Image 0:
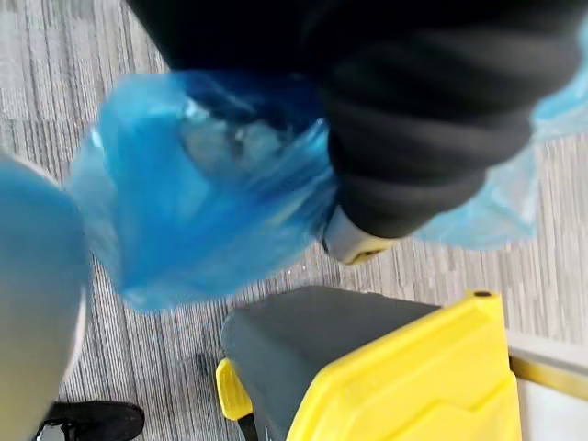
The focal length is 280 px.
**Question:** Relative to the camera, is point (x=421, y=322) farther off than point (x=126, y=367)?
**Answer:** No

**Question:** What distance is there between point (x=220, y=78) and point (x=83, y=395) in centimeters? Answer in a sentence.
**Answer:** Between point (x=220, y=78) and point (x=83, y=395), the distance is 61.1 cm.

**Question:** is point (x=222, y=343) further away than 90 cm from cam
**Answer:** No

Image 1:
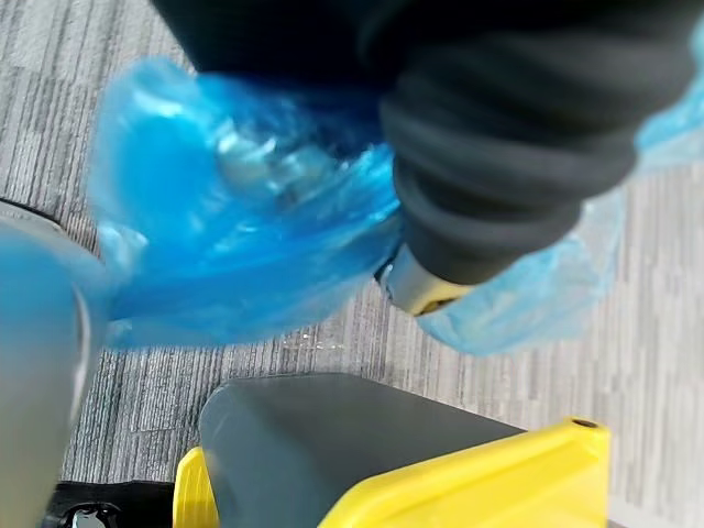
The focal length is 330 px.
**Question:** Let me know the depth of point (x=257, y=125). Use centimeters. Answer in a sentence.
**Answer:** The distance from the camera to point (x=257, y=125) is 10.4 cm.

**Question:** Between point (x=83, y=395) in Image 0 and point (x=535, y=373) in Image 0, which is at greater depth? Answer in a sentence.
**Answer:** Seen from the camera, of point (x=83, y=395) in Image 0 and point (x=535, y=373) in Image 0 the further one is point (x=83, y=395) in Image 0.

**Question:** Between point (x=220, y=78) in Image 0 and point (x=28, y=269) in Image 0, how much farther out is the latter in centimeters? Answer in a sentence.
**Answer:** The distance from the camera to point (x=28, y=269) in Image 0 minus the distance to point (x=220, y=78) in Image 0 comes out to 4.2 cm.

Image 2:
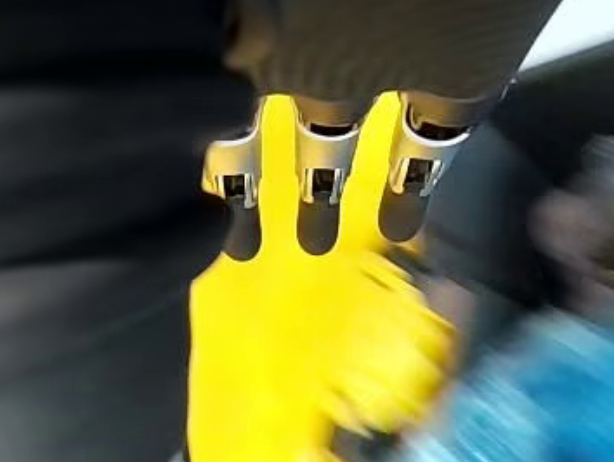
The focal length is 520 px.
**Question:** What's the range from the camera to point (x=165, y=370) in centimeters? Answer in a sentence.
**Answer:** Looking through the camera, point (x=165, y=370) is about 6.2 cm away.

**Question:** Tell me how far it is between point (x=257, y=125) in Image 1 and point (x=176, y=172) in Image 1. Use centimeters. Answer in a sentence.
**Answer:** The estimated distance from point (x=176, y=172) in Image 1 to point (x=257, y=125) in Image 1 is 4.2 cm.

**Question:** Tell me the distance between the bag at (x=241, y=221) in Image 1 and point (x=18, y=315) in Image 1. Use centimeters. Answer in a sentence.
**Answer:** The 3D distance between the bag at (x=241, y=221) in Image 1 and point (x=18, y=315) in Image 1 comes to 8.7 cm.

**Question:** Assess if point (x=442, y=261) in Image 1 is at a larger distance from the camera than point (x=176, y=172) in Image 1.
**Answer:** No

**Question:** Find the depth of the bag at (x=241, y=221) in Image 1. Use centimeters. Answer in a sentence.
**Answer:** The depth of the bag at (x=241, y=221) in Image 1 is 12.1 cm.

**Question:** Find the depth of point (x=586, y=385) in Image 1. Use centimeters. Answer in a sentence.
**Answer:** Point (x=586, y=385) in Image 1 appears at a camera distance of 98.6 cm.

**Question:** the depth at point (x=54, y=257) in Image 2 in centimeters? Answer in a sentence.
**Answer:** The camera's distance to point (x=54, y=257) in Image 2 comes out to 4.9 cm.

